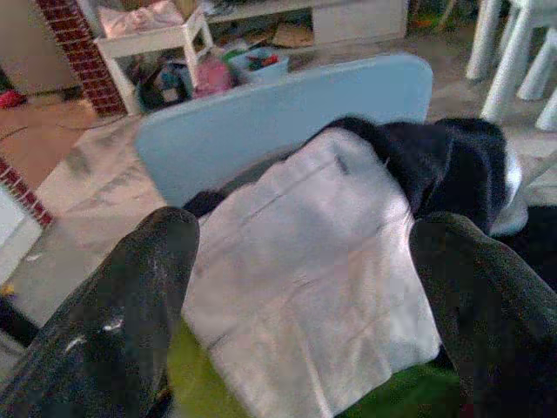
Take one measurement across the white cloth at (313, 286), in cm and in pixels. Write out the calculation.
Real size ≈ 12.3 cm
Edge pixels: (249, 185), (376, 386)
Apparent size = √((376 − 249)² + (386 − 185)²) = 238 px
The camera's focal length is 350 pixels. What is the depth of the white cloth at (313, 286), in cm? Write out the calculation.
Depth = focal length × real size ÷ apparent size = 350 × 12.3 ÷ 238 = 18.1 cm
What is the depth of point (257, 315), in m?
0.181
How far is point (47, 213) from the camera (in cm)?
134.4
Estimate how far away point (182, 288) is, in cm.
9.3
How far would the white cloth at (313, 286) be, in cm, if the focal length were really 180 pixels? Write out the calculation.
Depth = focal length × real size ÷ apparent size = 180 × 12.3 ÷ 238 = 9.3 cm
